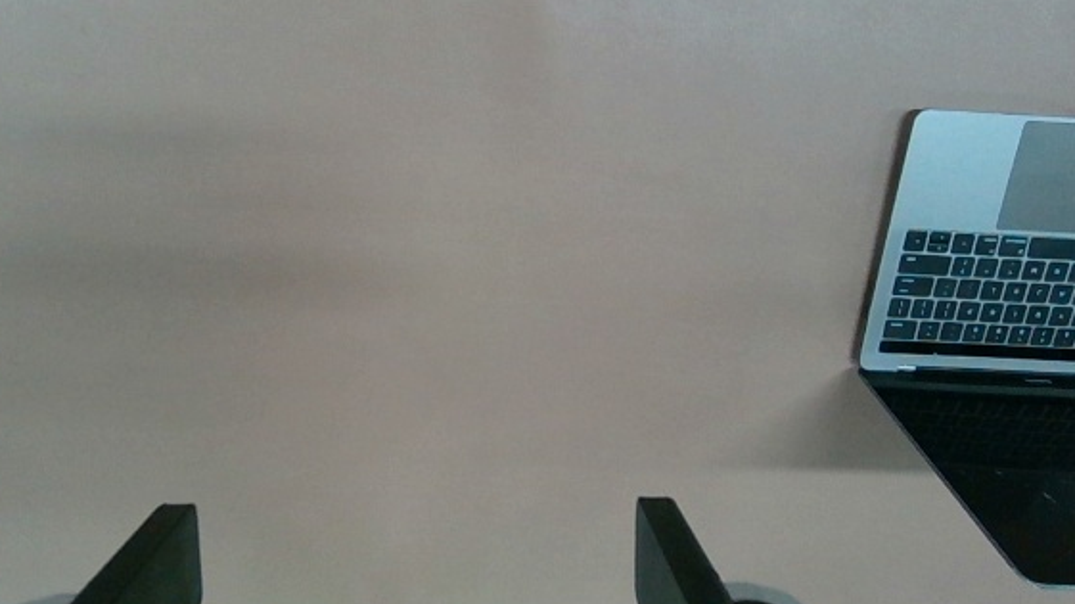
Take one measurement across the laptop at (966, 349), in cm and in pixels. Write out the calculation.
Physical span ≈ 27.8 cm
Edges: (966, 112), (966, 509)
Span in the image = 509 − 112 = 397 px
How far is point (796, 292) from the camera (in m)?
0.585
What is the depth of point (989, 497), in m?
0.477
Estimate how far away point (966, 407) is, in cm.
57.1
